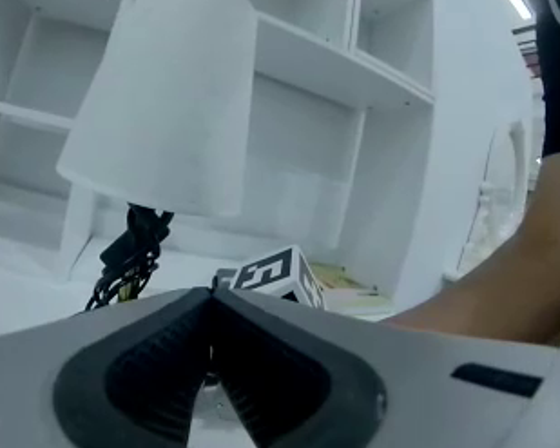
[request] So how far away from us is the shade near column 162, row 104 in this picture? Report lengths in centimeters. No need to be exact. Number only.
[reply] 15
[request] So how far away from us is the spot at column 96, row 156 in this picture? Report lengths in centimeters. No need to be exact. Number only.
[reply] 14
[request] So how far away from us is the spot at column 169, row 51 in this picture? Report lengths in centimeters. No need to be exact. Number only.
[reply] 14
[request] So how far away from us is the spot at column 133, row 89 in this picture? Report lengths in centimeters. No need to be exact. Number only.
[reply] 14
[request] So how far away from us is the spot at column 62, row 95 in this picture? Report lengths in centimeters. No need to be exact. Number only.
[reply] 42
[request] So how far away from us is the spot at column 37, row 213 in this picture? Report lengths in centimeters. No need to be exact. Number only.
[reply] 46
